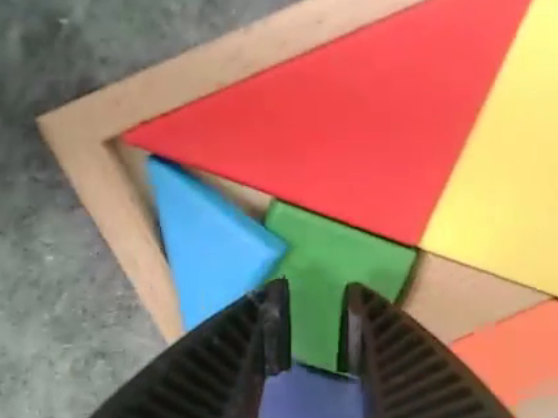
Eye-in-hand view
What is the distance between the camera and the point at x=404, y=300?
Options: 24.6 cm | 8.2 cm | 42.5 cm | 14.2 cm

14.2 cm

What depth would a depth sensor at the camera report for the point at x=121, y=291?
Options: 14.7 cm | 10.4 cm | 20.8 cm

14.7 cm

Relative to the camera, is the point at x=278, y=307 nearer than the point at x=464, y=223?
Options: Yes | No

Yes

depth from camera for the point at x=375, y=101
Options: 12.6 cm | 24.4 cm

12.6 cm

Give the depth of the point at x=418, y=212 relative to the camera.
Options: 13.4 cm | 8.1 cm | 2.9 cm | 4.9 cm

13.4 cm

How far away from the viewer does the point at x=7, y=26 sit?
Options: 12.6 cm | 7.0 cm | 2.1 cm | 3.9 cm

12.6 cm

